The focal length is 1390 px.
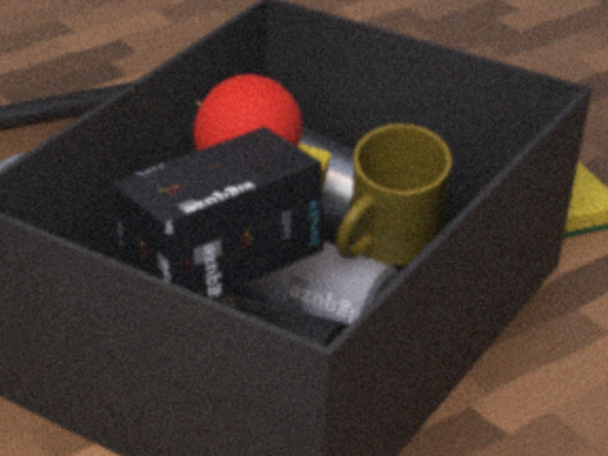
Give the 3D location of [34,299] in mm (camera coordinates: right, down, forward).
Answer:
(-186, 49, 952)

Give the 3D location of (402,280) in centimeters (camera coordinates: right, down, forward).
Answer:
(6.2, 3.4, 88.9)

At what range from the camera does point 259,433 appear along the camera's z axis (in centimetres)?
89.1

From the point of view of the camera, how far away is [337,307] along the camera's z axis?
1.067m

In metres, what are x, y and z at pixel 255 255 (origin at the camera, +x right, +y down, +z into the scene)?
(-0.033, 0.019, 0.966)

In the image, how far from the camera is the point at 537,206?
1093 millimetres

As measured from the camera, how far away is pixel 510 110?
1.154m

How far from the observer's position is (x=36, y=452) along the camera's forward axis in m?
0.984

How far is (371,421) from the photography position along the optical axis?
0.927 m

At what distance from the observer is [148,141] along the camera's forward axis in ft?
3.717

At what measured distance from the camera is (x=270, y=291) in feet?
3.592

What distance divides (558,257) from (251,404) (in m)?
0.410

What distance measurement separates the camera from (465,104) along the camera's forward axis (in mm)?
1174
